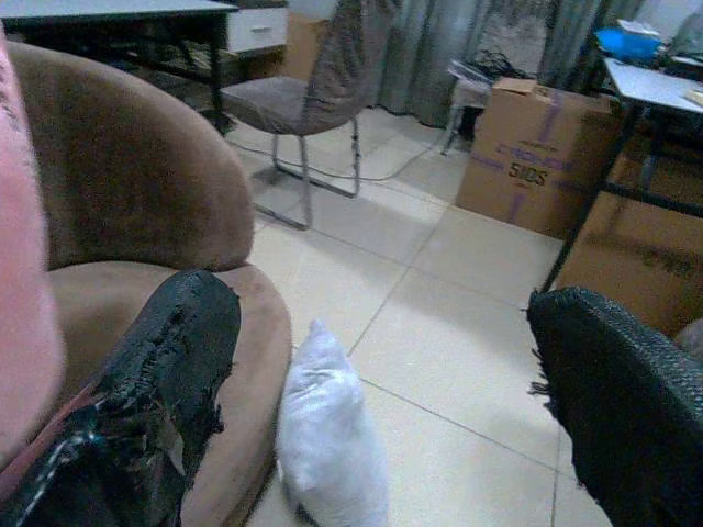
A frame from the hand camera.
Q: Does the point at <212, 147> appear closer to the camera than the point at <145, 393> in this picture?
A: no
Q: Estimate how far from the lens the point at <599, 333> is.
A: 7.7 cm
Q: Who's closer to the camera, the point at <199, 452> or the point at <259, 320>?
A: the point at <199, 452>
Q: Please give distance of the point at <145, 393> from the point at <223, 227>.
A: 77.4 cm
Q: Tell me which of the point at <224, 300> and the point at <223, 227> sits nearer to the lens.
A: the point at <224, 300>
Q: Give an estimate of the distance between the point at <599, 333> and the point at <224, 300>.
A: 7.2 cm
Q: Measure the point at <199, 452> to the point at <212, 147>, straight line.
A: 77.9 cm
